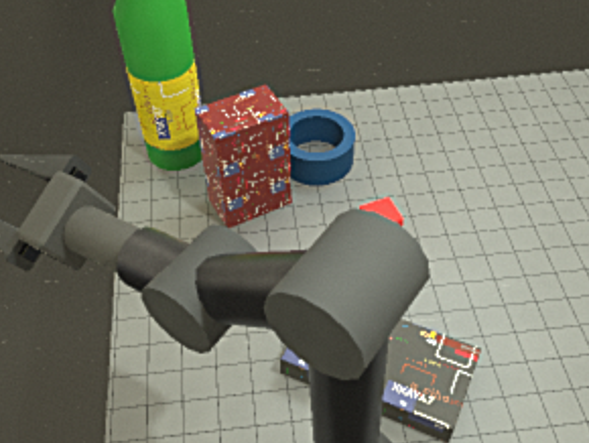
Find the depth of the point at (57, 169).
around 59.4 cm
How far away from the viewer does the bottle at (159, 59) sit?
around 82.7 cm
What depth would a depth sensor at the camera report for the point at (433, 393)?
around 69.8 cm
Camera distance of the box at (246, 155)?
around 81.7 cm
